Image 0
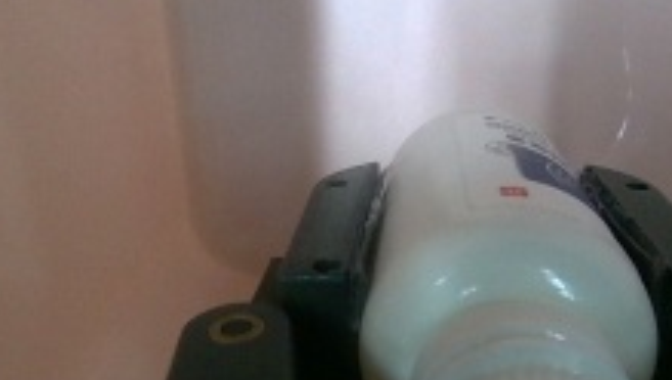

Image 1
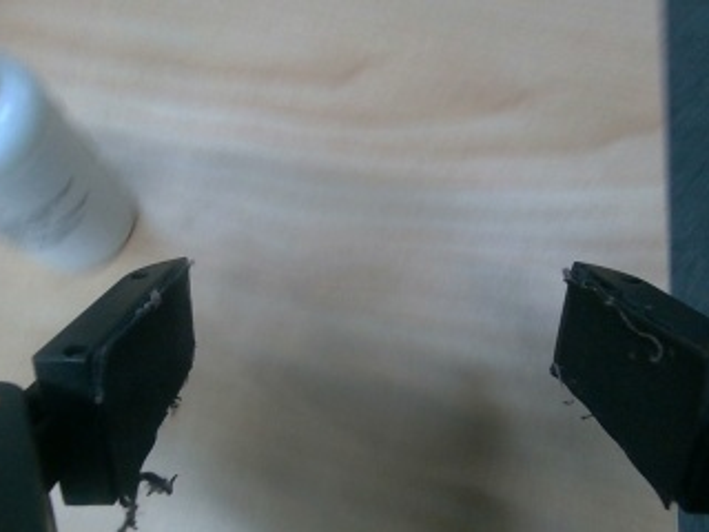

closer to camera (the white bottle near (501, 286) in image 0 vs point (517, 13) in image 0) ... The white bottle near (501, 286) in image 0.
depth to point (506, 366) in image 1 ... 4.9 in.
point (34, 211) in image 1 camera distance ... 3.8 in.
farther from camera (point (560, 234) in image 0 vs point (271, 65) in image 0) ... Point (271, 65) in image 0.
